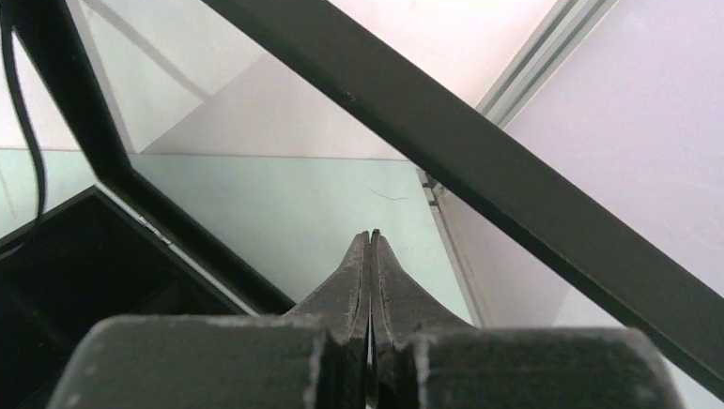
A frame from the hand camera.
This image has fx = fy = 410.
1. In the actual world, the surface at (628, 217) is how far from the surface at (442, 262)? Round it.
Around 20 cm.
2. what depth is the surface at (495, 117) at
Round it.
Close to 47 cm.
3. Estimate the camera's range to the surface at (692, 93). Round it.
The camera is 30 cm from the surface at (692, 93).
4. For this image, is the surface at (64, 280) less than 20 cm away from the camera? Reply YES or NO.
NO.
5. How far back from the lens is the surface at (258, 365)? Round it.
Estimated at 3 cm.
6. Distance, the surface at (258, 365) to the surface at (495, 117)? Round it.
Around 48 cm, point to point.
7. Of the surface at (442, 262) and the surface at (8, 380), which lies nearer to the camera?
Looks like the surface at (8, 380).
